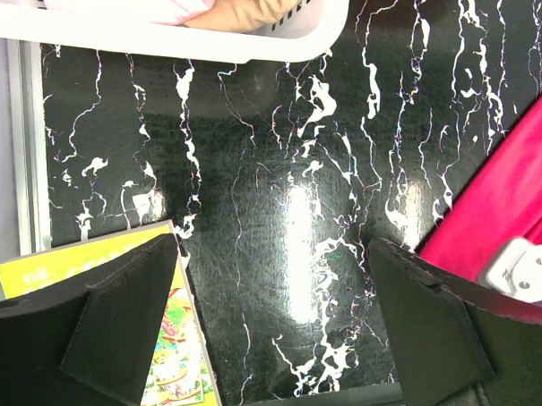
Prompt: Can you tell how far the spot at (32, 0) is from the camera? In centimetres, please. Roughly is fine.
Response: 26 centimetres

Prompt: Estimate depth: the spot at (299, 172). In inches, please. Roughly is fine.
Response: 13 inches

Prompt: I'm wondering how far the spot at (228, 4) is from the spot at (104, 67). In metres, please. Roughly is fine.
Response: 0.12 metres

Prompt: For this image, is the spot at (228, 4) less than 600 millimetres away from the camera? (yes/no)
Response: yes

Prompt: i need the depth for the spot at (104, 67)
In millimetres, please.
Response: 289 millimetres

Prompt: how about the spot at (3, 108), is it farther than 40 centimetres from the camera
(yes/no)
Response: no

